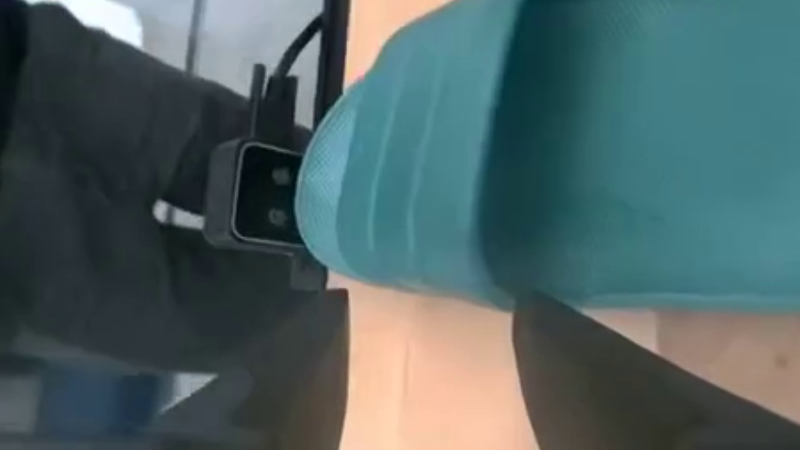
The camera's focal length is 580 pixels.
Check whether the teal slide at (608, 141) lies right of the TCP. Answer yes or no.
Yes
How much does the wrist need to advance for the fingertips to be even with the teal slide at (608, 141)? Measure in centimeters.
6.5
